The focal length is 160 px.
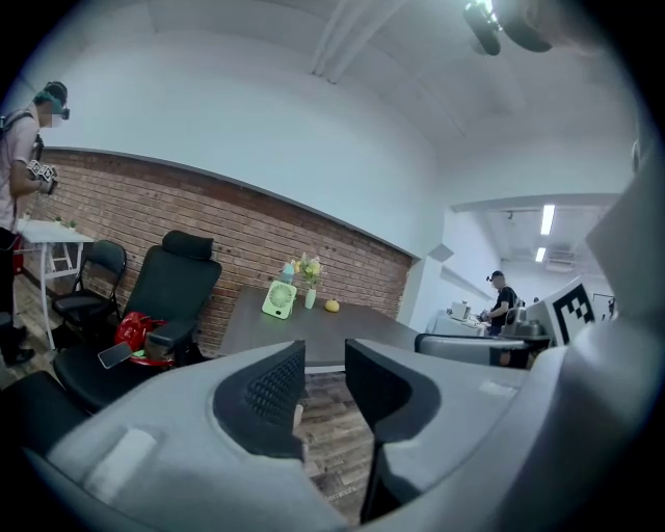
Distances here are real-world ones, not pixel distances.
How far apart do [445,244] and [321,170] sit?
60.73 inches

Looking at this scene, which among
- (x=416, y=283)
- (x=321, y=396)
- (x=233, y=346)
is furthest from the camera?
(x=416, y=283)

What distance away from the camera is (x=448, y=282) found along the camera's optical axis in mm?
2270

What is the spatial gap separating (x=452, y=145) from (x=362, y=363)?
295.9 centimetres

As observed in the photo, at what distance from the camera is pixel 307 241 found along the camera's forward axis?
1.25 metres

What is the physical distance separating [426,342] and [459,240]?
296.5 centimetres

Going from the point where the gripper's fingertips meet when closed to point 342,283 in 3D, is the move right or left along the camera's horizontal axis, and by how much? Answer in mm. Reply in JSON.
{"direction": "right", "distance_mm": 98}

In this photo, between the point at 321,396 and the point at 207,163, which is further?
the point at 321,396

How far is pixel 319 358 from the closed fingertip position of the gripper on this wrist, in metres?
0.45

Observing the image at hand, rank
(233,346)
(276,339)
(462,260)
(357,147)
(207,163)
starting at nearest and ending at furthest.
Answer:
(233,346), (276,339), (207,163), (357,147), (462,260)

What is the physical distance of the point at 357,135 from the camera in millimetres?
1206

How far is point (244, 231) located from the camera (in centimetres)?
103.5

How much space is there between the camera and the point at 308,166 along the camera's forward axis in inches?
41.28

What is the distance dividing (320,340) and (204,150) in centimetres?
133.3

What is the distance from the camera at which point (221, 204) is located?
0.94m

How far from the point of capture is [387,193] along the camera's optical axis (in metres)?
1.40

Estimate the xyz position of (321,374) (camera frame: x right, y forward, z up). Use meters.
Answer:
(-0.091, 1.366, -1.094)

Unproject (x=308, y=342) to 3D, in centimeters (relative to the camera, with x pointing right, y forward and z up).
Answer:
(-8.7, 56.2, -30.0)

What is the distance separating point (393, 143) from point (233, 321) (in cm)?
207.2

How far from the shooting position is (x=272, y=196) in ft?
3.58

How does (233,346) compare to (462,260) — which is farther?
(462,260)

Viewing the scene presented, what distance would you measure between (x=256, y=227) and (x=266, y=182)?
326 millimetres

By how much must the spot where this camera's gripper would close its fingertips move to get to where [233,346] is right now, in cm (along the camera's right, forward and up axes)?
(-29.4, 27.6, -18.8)

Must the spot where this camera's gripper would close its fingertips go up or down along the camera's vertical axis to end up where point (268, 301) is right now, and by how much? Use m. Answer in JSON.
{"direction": "down", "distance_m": 0.130}

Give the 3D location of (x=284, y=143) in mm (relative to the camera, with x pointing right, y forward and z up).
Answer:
(-338, 949, 877)

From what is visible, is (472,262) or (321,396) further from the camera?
(472,262)

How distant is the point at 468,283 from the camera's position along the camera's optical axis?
2.58 meters
